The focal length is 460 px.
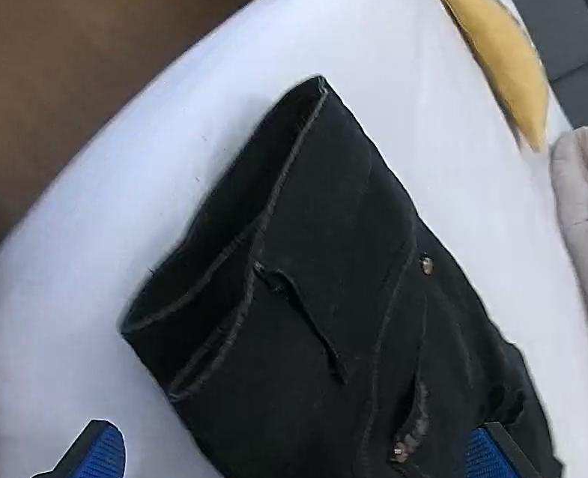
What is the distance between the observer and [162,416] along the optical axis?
0.667 ft

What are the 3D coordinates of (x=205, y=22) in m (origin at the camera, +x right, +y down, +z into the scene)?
(-0.257, -0.650, 1.267)

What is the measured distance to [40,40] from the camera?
863mm

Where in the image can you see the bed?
(172, 132)

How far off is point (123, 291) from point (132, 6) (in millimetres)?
1134

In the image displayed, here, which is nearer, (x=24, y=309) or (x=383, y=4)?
(x=24, y=309)

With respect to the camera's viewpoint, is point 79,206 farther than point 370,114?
No

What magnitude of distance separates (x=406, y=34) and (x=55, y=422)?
680mm

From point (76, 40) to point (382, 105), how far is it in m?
0.807

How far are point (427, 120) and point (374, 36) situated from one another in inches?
5.08

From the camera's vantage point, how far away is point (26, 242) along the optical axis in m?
0.201

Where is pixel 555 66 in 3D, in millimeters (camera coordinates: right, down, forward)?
(1258, -889, 1925)

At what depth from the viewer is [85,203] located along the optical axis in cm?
22.4

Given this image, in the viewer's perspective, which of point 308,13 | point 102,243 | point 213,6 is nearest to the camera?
point 102,243

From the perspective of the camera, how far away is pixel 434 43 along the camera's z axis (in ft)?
2.510

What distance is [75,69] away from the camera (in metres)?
0.913

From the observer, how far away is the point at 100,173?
24.0cm

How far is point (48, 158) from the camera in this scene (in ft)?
2.692
